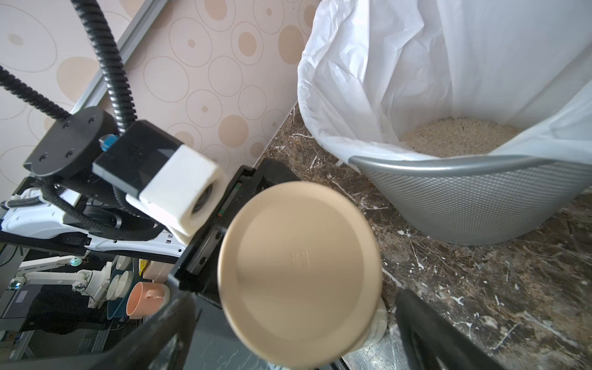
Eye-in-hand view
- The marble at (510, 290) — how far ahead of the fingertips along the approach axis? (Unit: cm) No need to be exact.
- Roughly 12 centimeters.
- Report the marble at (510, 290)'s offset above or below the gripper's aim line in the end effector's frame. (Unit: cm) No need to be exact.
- 14 centimeters down.
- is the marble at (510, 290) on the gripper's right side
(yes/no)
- Yes.
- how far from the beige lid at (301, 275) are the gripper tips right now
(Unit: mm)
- Roughly 11 millimeters.
